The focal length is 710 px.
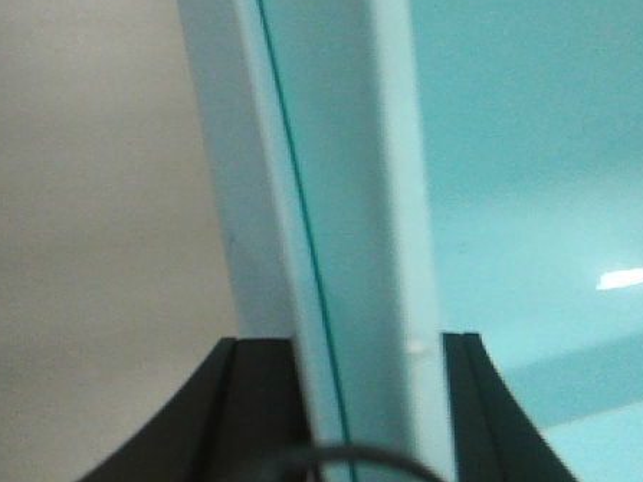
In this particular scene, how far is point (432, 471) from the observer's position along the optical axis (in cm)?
7.5

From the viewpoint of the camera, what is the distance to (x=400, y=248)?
77 millimetres

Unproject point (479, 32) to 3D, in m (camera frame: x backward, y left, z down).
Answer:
(-0.203, -0.046, -0.061)

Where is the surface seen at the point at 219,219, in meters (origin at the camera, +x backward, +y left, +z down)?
(-0.368, 0.053, -0.011)

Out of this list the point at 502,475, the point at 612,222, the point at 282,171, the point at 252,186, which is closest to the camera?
the point at 502,475

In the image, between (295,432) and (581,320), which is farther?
(581,320)

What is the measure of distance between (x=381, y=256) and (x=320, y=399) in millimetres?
21

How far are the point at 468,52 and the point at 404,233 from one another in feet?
0.476

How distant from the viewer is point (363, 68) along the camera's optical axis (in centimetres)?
7.7

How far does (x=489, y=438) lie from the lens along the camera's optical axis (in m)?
0.080

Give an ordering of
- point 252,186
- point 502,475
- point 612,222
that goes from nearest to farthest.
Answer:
point 502,475, point 252,186, point 612,222

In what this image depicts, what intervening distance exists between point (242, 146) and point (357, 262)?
0.081 meters

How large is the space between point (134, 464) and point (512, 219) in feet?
0.541

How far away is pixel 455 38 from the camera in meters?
0.205

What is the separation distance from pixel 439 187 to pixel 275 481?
162 mm

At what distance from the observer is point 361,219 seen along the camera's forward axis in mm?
84

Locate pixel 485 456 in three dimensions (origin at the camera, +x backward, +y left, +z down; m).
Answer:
(-0.077, -0.017, 0.022)

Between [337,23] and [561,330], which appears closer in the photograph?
[337,23]

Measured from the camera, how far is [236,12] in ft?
0.372

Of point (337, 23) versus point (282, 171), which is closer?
point (337, 23)

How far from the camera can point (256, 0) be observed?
0.350 feet

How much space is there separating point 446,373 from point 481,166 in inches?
5.44

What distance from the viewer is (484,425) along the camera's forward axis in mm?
82
